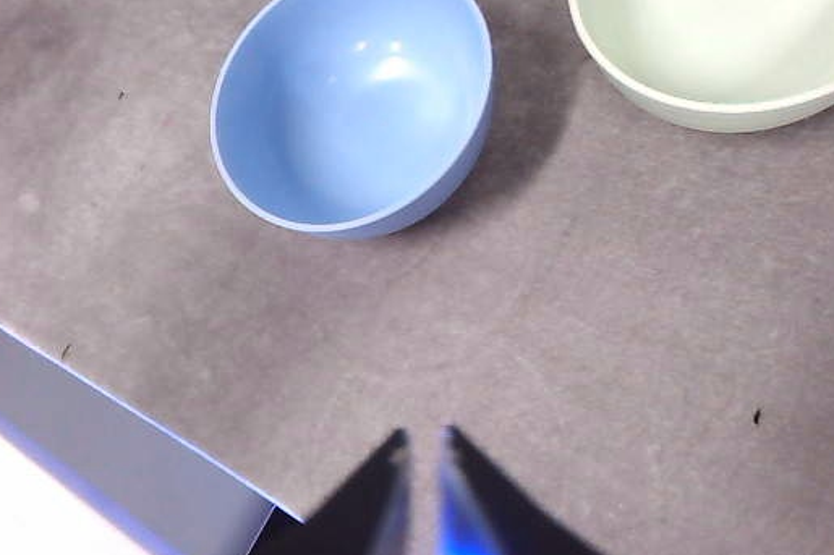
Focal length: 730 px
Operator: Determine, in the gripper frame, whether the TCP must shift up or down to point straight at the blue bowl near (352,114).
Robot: up
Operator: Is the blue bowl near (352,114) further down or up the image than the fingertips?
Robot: up
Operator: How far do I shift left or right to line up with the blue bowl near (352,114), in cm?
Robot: left: 3.9 cm
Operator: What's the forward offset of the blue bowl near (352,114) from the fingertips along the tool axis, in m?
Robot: approx. 0.284 m
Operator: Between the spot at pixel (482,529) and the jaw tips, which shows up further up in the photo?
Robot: the jaw tips
